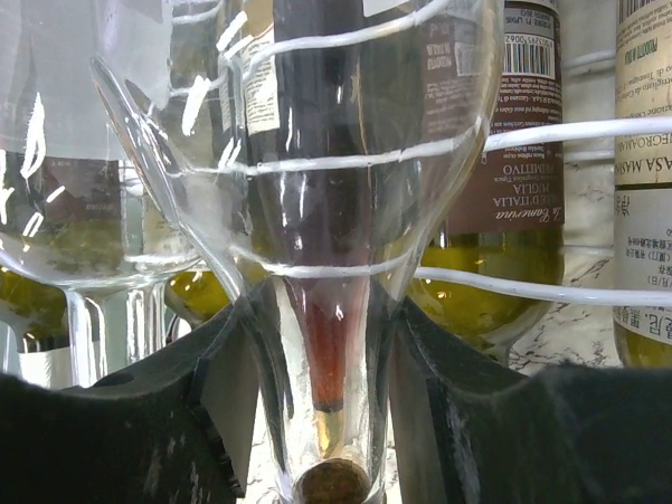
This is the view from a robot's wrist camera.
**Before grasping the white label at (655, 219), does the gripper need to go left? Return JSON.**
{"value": false}

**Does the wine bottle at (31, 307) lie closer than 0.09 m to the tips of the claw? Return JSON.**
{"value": false}

